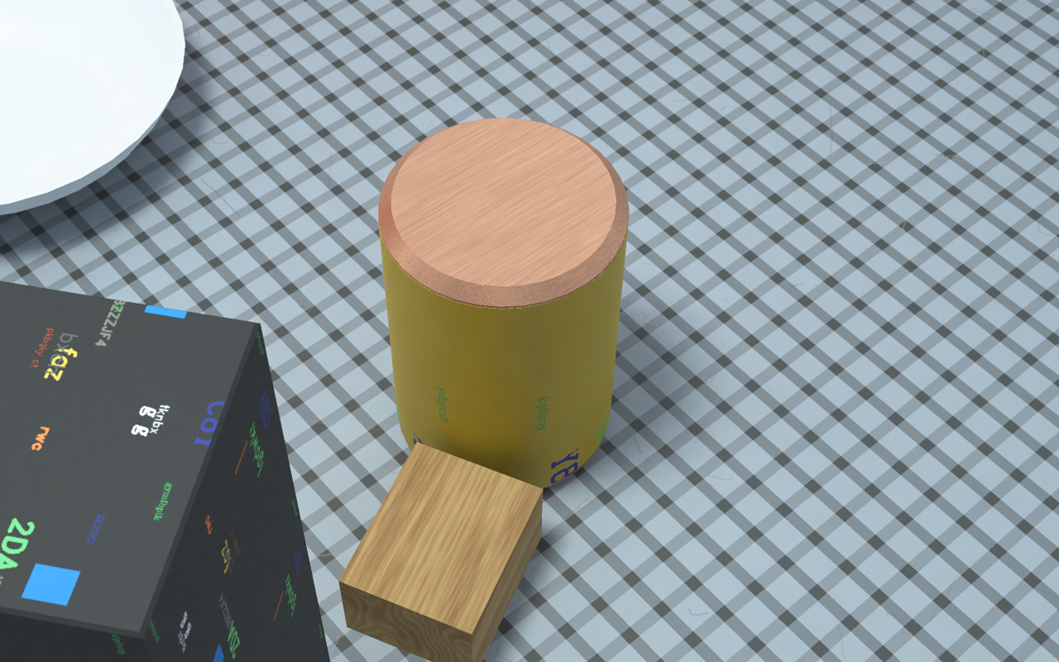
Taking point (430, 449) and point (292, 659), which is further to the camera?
point (430, 449)

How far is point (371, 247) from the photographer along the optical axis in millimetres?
588

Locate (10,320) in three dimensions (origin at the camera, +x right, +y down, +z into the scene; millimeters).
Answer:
(-102, -2, 308)

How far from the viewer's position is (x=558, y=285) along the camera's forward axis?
0.44 meters

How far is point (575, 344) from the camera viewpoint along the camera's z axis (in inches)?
18.24

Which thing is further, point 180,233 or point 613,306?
point 180,233

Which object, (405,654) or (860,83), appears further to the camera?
(860,83)

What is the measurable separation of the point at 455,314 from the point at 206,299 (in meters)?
0.16

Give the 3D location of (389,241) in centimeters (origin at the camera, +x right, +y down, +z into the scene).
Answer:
(-4.0, -2.6, 45.0)

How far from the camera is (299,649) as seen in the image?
1.282 ft

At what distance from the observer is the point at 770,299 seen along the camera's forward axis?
0.57 meters

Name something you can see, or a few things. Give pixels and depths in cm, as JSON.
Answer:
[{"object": "block", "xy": [442, 558], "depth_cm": 47.4}]

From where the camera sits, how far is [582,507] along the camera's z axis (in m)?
0.52

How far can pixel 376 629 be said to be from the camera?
485 mm

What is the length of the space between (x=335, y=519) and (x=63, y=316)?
0.22m

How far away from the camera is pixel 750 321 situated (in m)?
0.57

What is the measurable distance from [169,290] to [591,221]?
0.20 m

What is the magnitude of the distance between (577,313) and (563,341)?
1.1 cm
